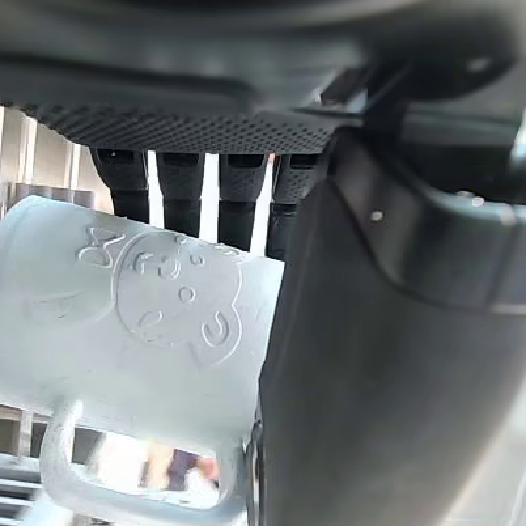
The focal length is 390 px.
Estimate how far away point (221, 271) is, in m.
0.113
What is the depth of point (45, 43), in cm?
4.6
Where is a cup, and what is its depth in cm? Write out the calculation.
Pixel: (109, 323)
Edges: (76, 512), (150, 226)
Span in pixels = sqrt((150 - 76)^2 + (512 - 226)^2) = 295 px
Real span ≈ 8.0 cm
Depth = focal length * real span / span in pixels = 390 * 8.0 / 295 = 10.6 cm
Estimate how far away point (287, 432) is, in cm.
6.6
